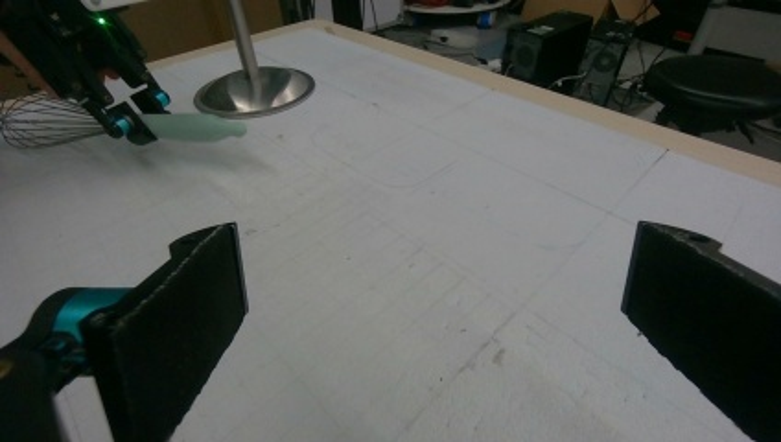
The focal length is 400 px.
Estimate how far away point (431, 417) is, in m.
0.193
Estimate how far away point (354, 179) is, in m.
0.349
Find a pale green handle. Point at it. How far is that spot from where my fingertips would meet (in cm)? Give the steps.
Where the fingertips would meet: pixel (421, 251), depth ≈ 11.2 cm
Pale green handle: pixel (205, 127), depth ≈ 35.3 cm
Forward = object depth - fingertip depth = 35.3 - 11.2 = 24.1 cm
Right of the fingertips ≈ -17.2 cm
Down from the fingertips ≈ -9.2 cm
Total distance = √(forward² + right² + down²) = √(24.1² + (-17.2)² + (-9.2)²) = 31.0 cm
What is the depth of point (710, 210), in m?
0.295
